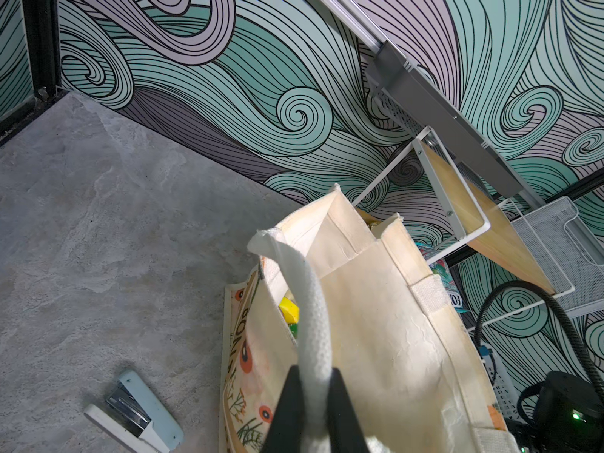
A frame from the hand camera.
Input: What's the distance to pixel 196,26 from the camera position? Roughly is fine. Tell me briefly.
Output: Maybe 46 cm.
Input: What is the distance between the camera and pixel 295,196? Roughly is fine. Tell me briefly.
Output: 74 cm from the camera.
Input: Does pixel 333,203 or pixel 463,27 sit farther from the camera? Answer in a sentence.
Output: I'd go with pixel 463,27.
Input: Judging from the image, how far is pixel 589,167 from pixel 196,26? Roughly is fine. Answer in a sentence.
Output: It comes to 101 cm.
Input: Depth reading at pixel 89,234? Roughly is fine. Tell me briefly.
Output: 39 cm from the camera.
Input: How far off is pixel 589,167 from whoever took this picture? Roughly is fine. Tell me briefly.
Output: Approximately 67 cm.
Input: I want to know how far pixel 581,112 is from the camera. Roughly is fine. Tell me briefly.
Output: Looks like 56 cm.
